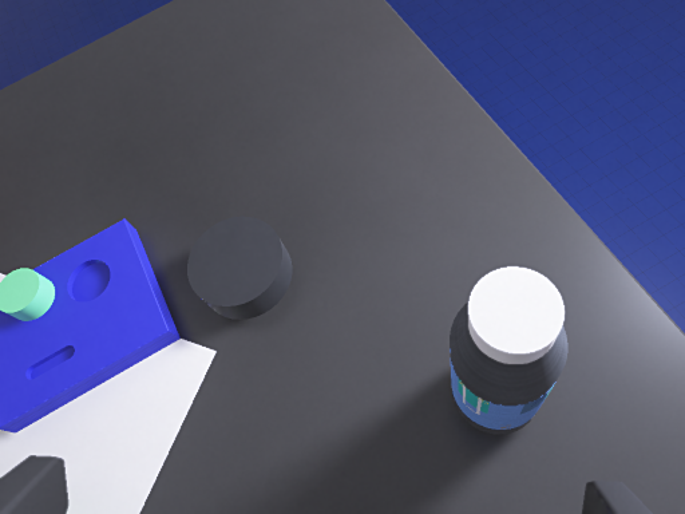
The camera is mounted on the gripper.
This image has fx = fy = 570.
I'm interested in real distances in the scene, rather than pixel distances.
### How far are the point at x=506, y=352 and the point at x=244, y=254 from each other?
18 cm

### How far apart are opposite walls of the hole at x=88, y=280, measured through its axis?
3 cm

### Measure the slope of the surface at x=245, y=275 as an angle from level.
0 degrees

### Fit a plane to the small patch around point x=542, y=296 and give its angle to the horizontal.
0 degrees

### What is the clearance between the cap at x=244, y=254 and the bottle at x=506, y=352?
11 cm

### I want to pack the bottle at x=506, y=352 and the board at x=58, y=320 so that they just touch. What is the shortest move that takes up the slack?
16 cm

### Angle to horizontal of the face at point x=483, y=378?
69 degrees

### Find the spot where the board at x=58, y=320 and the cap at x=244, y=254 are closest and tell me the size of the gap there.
2 cm

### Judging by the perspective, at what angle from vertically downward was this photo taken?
28 degrees

